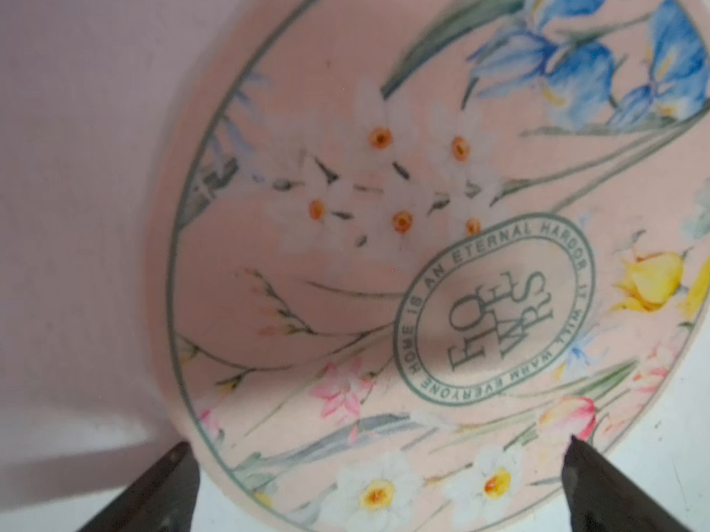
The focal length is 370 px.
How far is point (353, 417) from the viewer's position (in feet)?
0.35

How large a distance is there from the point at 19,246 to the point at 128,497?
0.167 feet

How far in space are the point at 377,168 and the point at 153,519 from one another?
0.09 m

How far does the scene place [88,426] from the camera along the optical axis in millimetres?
90

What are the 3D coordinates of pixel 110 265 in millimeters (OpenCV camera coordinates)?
(-50, 0, 79)

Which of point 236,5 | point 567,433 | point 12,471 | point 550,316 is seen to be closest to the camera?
point 236,5

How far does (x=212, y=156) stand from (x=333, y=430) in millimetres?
76

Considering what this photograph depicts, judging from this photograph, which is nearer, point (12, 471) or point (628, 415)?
point (12, 471)

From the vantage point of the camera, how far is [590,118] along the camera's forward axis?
9.2 centimetres

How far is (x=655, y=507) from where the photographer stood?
0.226ft

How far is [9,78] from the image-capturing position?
2.57 inches

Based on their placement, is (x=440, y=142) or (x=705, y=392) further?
(x=705, y=392)

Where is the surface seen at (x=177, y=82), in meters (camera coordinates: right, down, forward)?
(-0.033, -0.033, 0.071)

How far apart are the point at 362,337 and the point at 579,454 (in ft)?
0.19

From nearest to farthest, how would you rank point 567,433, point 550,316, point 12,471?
point 12,471
point 550,316
point 567,433

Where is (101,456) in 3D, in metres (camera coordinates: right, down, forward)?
(-0.061, 0.043, 0.094)

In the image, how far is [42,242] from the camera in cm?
7.5

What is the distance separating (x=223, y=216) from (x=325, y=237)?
0.02m

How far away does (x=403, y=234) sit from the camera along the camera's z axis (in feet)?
0.30

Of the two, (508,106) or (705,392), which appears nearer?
(508,106)

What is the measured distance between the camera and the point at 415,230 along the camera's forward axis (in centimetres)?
9.2

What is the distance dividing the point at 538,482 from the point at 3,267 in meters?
0.17

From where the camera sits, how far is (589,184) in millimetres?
99
